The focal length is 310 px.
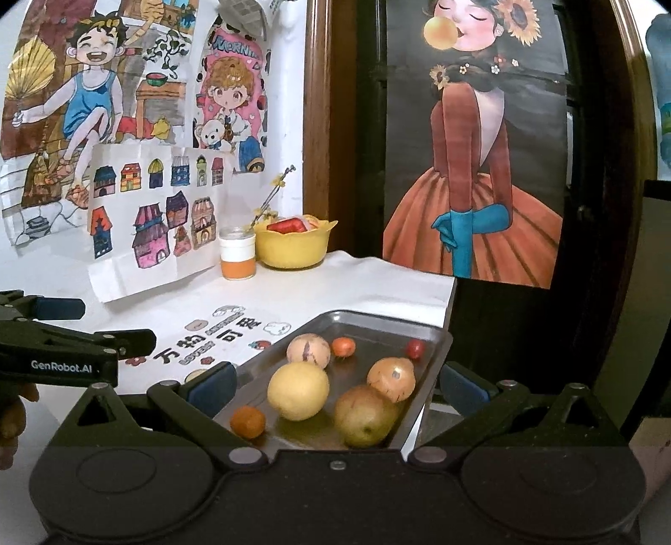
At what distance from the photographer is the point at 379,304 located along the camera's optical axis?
555 millimetres

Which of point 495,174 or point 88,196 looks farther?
point 495,174

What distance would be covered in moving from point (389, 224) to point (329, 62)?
0.562 meters

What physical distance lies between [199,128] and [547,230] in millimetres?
1024

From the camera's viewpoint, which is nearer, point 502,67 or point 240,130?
point 240,130

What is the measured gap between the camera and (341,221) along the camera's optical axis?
3.161 ft

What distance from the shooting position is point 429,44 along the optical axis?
0.808 meters

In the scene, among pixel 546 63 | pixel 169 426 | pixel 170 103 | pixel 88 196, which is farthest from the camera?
pixel 546 63

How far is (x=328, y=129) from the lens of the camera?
0.807 metres

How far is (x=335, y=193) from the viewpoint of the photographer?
2.941ft

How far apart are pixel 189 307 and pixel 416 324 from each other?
0.398 metres

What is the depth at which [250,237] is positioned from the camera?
669 millimetres

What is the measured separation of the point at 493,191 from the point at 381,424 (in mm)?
889

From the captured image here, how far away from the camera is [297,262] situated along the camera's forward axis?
0.731 metres

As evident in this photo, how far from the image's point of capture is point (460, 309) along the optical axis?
1034 mm

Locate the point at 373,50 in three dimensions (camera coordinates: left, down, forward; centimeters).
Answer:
(-12.6, -75.7, 87.5)

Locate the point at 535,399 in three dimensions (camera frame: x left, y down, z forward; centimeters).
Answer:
(-5.8, 3.6, 7.3)

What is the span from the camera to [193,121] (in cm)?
55.0

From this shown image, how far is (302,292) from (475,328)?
2.340 feet

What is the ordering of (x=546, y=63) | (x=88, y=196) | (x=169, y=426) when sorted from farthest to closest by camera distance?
(x=546, y=63), (x=88, y=196), (x=169, y=426)

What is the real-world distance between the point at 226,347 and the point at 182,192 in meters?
0.332

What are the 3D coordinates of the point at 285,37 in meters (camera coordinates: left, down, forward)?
(0.150, -0.703, 0.739)

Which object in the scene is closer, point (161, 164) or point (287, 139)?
point (161, 164)
